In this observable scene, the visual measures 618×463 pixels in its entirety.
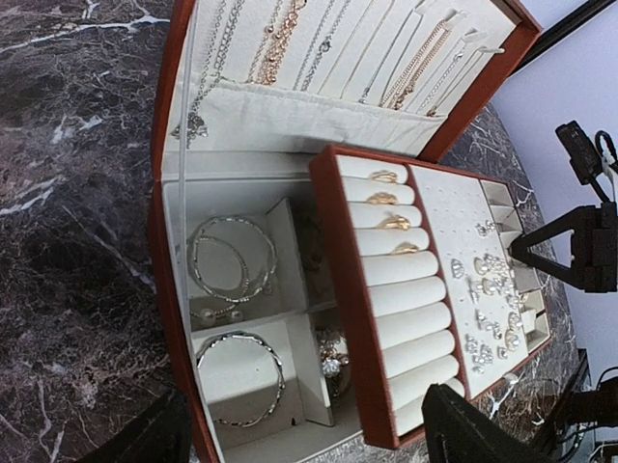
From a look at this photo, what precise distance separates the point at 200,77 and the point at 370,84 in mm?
106

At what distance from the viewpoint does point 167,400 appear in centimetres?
8.1

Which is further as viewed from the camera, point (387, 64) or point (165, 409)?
point (387, 64)

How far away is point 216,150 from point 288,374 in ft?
0.534

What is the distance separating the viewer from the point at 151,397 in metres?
0.177

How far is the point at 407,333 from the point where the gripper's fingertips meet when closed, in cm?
7.9

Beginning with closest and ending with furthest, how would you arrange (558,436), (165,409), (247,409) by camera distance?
(165,409)
(247,409)
(558,436)

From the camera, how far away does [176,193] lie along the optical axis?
170 mm

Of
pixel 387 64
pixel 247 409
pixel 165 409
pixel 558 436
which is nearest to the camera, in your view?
pixel 165 409

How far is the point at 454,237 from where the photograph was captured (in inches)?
7.77

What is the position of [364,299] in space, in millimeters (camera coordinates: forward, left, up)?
(146, -29, -30)

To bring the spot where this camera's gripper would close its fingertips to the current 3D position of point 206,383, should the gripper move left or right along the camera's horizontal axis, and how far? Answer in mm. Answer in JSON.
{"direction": "left", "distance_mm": 65}

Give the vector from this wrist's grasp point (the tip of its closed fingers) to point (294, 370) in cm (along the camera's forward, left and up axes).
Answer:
(13.9, 0.8, -4.8)

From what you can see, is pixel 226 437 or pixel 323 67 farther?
pixel 226 437

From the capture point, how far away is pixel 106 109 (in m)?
0.224

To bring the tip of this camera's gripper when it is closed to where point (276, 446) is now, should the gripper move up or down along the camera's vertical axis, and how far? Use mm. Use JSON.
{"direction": "down", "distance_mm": 86}

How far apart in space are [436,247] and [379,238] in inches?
1.78

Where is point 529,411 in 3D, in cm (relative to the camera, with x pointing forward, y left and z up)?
(36.5, -34.4, -26.9)

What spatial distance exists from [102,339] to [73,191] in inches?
4.08

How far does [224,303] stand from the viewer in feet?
0.735

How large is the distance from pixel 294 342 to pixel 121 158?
189mm

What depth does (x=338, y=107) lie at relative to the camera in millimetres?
196

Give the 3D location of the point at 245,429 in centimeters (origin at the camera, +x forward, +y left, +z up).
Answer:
(19.8, 3.8, -13.5)

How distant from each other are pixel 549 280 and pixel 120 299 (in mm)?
691

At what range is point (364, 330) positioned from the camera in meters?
0.146

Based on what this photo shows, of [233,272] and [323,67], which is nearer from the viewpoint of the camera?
[323,67]

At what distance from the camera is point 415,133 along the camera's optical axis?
0.249 meters
